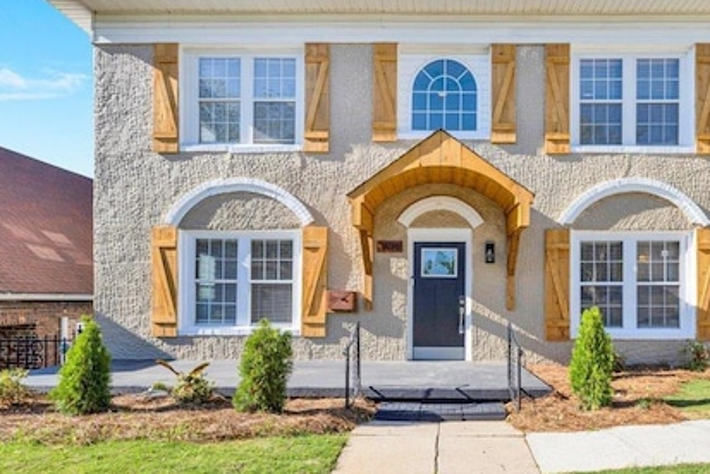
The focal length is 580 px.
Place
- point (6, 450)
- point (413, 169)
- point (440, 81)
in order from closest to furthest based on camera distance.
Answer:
point (6, 450)
point (413, 169)
point (440, 81)

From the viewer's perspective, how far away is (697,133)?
9896 millimetres

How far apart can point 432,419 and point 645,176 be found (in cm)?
633

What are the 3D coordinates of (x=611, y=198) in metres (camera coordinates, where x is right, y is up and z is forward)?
(4.67, 0.71, 10.05)

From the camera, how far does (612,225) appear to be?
10.0 metres

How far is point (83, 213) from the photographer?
19253 millimetres

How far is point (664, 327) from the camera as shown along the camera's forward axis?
9.90 meters

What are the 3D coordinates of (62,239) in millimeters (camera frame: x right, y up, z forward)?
(-7973, -121, 17126)

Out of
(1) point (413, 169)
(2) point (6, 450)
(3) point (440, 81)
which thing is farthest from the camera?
(3) point (440, 81)

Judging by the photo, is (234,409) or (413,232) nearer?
(234,409)

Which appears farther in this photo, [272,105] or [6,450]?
[272,105]

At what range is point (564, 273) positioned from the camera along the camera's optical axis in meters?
9.96

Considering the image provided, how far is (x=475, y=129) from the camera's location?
10574 mm

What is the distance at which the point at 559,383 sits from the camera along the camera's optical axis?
8323 millimetres

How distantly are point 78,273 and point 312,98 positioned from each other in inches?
357

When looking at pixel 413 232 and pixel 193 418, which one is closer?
pixel 193 418

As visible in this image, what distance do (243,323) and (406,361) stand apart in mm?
3097

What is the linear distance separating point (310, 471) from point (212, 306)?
650 centimetres

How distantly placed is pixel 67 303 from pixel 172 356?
5.85 meters

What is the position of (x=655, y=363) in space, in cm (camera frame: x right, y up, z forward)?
(546, -228, 974)

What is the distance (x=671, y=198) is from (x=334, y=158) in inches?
243

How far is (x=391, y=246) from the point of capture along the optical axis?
10439mm

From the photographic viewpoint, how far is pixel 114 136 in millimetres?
11381
